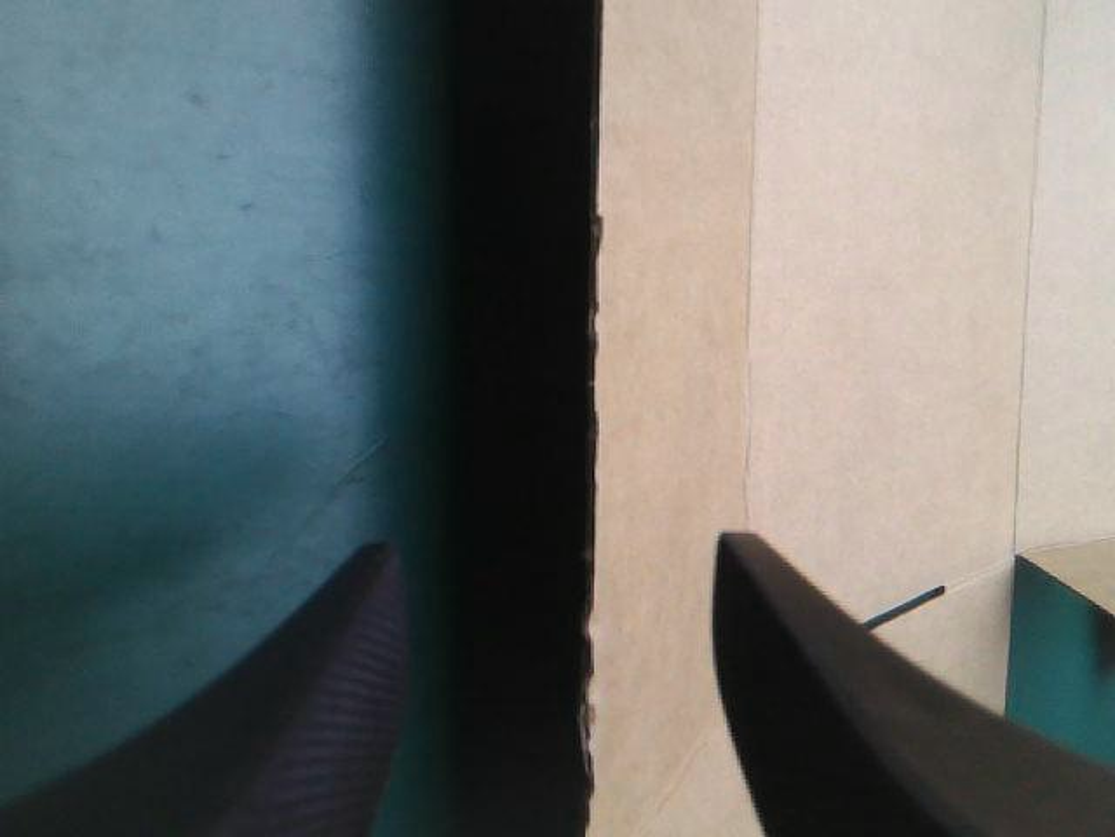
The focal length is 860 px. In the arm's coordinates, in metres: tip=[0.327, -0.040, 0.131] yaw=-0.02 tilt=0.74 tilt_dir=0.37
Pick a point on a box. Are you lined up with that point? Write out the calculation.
Box: pixel (1060, 651)
Where the gripper would land if it went straight down: (335, 513)
Error right in the image: about 0.306 m
Error up in the image: about -0.112 m
Image right, in the arm's axes = (cos(yaw), sin(yaw)) = (cos(-0.02), sin(-0.02)) = (1.000, -0.020)
Image up, in the arm's axes = (-sin(yaw), cos(yaw)) = (0.020, 1.000)
Move = error right * image right + error up * image up = 0.306 * (1.000, -0.020) + (-0.112) * (0.020, 1.000) = (0.304, -0.118) m
Goal = tip + move = (0.327, -0.040) + (0.304, -0.118) = (0.631, -0.158) m
Length of the move = sqrt(0.304^2 + (-0.118)^2) = 0.326 m
Lined up (within 0.02 m)? 0.326 >= 0.02, so no
